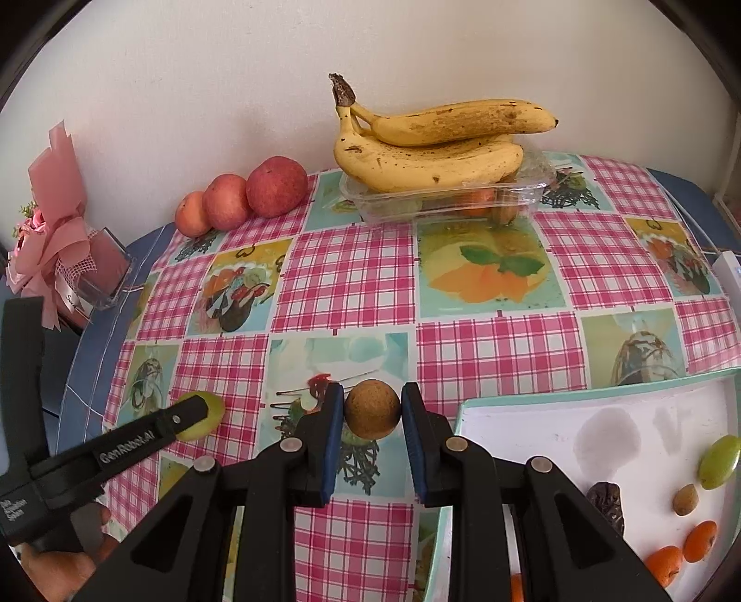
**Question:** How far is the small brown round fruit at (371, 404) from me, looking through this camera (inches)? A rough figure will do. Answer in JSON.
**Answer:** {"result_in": 4}

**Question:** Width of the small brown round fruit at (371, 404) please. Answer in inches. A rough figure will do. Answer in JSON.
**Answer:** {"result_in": 1}

